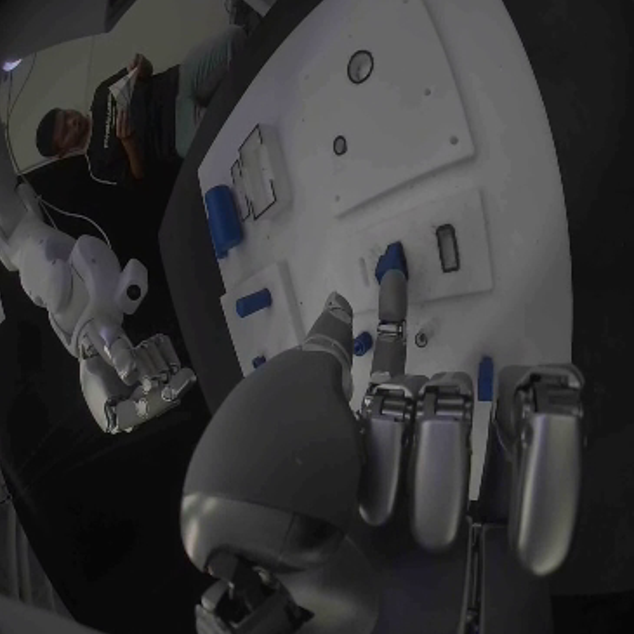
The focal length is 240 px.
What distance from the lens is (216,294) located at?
0.37m

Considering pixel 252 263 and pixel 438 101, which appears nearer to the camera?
pixel 438 101

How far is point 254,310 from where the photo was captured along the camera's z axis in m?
0.23

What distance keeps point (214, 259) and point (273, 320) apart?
165mm

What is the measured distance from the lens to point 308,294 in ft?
0.74

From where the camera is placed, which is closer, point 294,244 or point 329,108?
point 329,108

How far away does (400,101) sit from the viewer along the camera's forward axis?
12.4cm

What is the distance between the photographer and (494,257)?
116 millimetres

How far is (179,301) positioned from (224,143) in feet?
1.17

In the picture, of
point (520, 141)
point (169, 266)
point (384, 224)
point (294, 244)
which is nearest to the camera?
point (520, 141)

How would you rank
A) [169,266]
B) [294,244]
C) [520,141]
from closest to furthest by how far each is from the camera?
[520,141] < [294,244] < [169,266]

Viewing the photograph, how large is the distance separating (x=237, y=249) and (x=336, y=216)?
0.530ft

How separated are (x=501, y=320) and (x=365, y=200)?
0.11m

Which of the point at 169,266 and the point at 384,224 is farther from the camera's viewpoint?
the point at 169,266

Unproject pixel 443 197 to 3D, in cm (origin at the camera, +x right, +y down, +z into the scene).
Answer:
(7.8, -6.3, 12.9)

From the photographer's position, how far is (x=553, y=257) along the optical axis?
0.09 meters

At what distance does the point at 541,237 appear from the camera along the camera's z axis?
9.3 cm

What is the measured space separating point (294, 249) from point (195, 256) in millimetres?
265

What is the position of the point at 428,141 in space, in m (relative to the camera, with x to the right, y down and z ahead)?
(0.064, -0.088, 0.121)

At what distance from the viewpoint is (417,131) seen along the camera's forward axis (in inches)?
4.83

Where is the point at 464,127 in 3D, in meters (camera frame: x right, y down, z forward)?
(0.081, -0.091, 0.104)

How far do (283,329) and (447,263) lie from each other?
6.50 inches

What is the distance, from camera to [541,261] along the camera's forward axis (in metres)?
0.10
